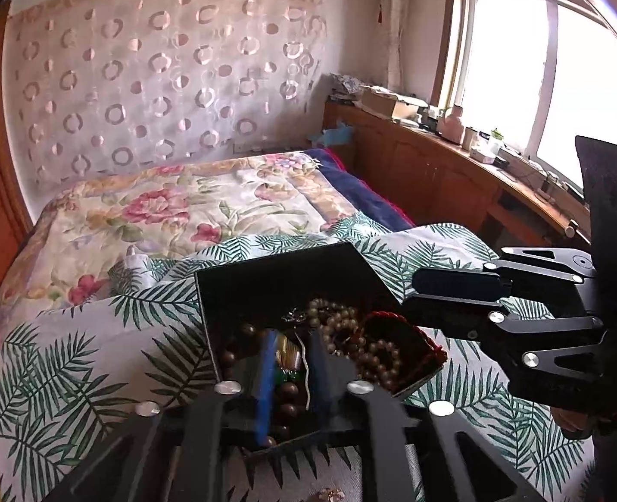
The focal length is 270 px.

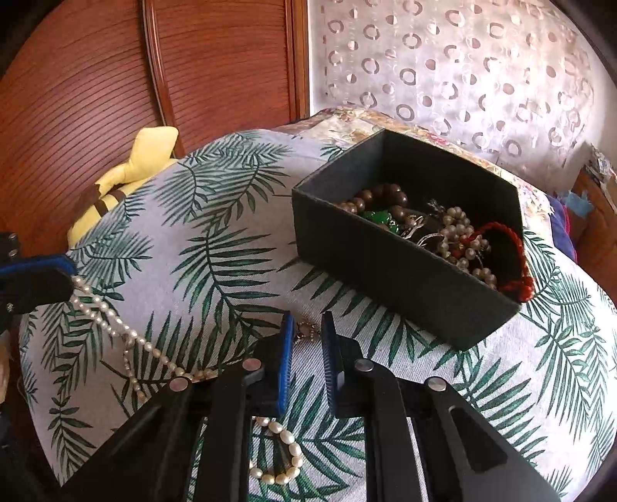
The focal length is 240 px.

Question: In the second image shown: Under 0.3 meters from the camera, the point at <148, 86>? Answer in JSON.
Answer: {"value": false}

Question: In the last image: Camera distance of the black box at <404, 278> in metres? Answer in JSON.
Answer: {"value_m": 0.11}

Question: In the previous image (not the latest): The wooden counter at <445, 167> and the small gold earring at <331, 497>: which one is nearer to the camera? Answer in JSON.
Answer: {"value": "small gold earring"}

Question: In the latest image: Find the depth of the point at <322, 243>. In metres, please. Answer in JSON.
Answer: {"value_m": 0.13}

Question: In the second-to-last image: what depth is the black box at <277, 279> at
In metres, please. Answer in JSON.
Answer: {"value_m": 0.20}

